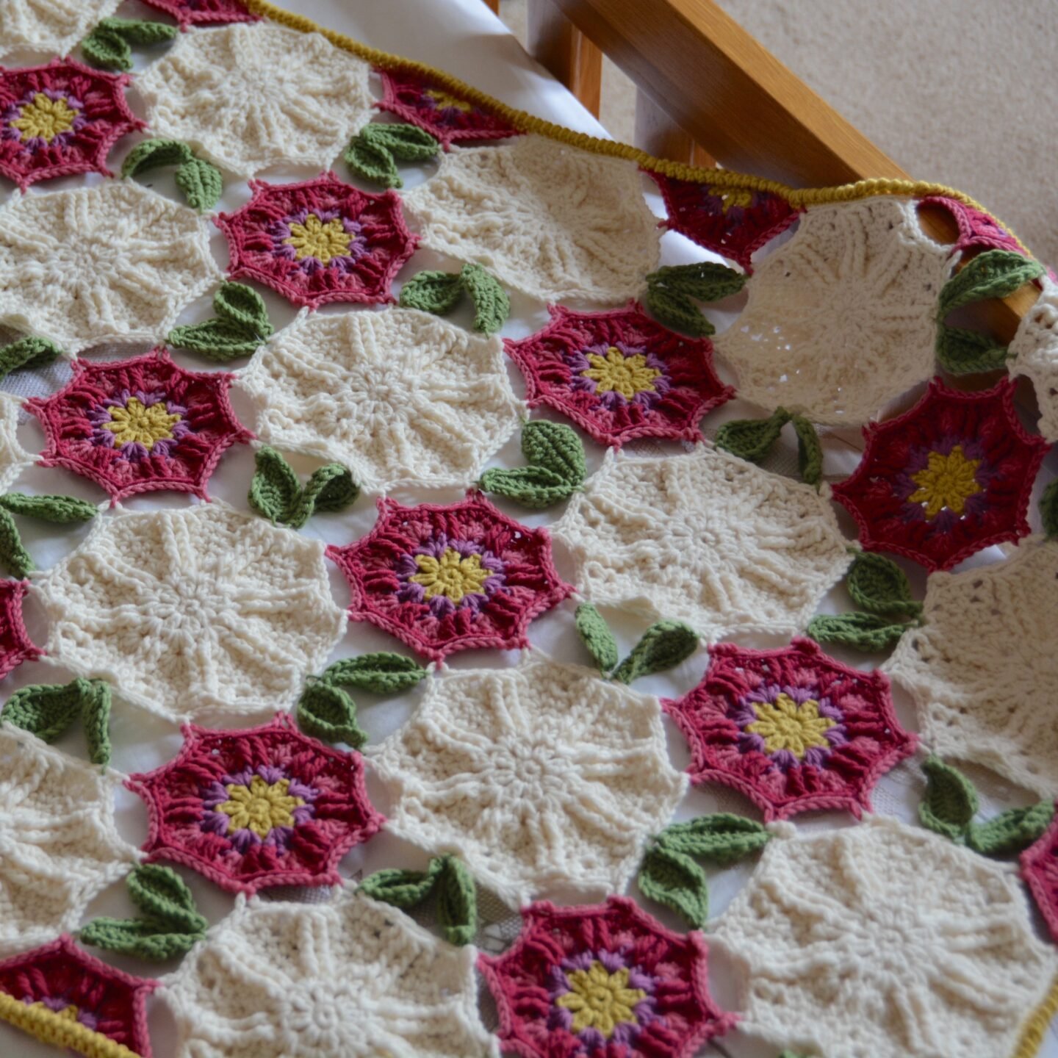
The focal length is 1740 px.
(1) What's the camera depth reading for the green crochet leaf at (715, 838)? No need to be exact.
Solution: 667 mm
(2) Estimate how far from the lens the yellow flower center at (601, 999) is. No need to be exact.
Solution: 638 mm
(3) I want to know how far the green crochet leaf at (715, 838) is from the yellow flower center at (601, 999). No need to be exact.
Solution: 76 mm
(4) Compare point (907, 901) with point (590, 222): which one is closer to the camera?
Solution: point (907, 901)
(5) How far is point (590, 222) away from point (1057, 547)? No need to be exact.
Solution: 280 mm
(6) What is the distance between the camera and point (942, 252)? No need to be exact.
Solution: 751 mm
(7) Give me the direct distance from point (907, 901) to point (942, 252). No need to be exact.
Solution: 281 mm
